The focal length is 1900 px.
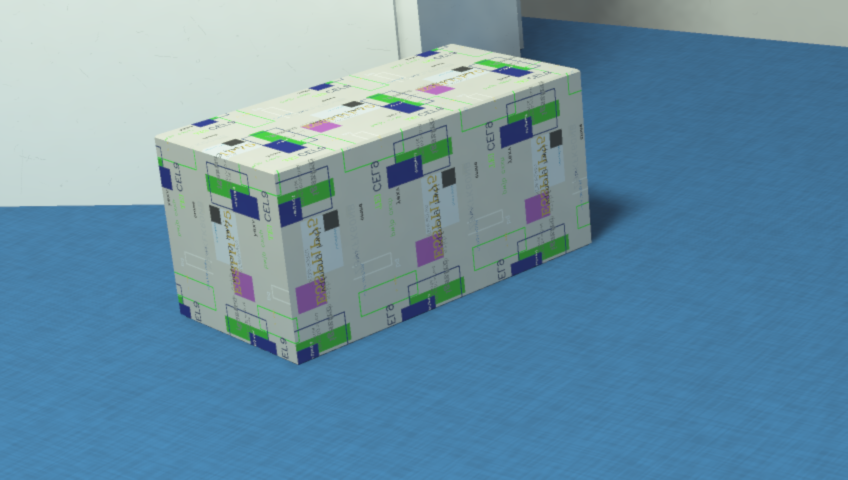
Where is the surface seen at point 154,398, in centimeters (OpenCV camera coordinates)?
(-8.5, 5.0, 60.0)

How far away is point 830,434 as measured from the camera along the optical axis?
53.5cm

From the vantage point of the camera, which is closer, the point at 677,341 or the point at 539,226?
the point at 677,341

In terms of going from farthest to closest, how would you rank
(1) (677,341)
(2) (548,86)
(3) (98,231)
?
(3) (98,231), (2) (548,86), (1) (677,341)

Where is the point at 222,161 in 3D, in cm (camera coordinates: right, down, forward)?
(-6.5, -2.5, 61.1)

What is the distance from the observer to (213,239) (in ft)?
2.066

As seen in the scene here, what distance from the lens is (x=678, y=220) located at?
27.80 inches

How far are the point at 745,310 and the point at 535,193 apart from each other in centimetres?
8.9

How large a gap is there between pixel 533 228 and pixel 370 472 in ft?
0.517

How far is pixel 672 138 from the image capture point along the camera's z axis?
0.799m

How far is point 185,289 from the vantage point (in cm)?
65.4

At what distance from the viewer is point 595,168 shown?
771mm

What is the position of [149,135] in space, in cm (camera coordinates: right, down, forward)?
(-11.1, -4.2, 76.9)

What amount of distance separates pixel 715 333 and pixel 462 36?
24.3cm

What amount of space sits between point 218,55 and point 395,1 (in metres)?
0.075

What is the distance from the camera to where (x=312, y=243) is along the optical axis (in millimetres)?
606

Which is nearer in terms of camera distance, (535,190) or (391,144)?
(391,144)

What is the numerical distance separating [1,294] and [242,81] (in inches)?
5.07

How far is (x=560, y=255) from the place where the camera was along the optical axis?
68.1 centimetres

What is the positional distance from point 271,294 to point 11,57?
217 mm

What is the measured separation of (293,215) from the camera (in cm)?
59.8

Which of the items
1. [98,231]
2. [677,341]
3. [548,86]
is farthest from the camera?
[98,231]
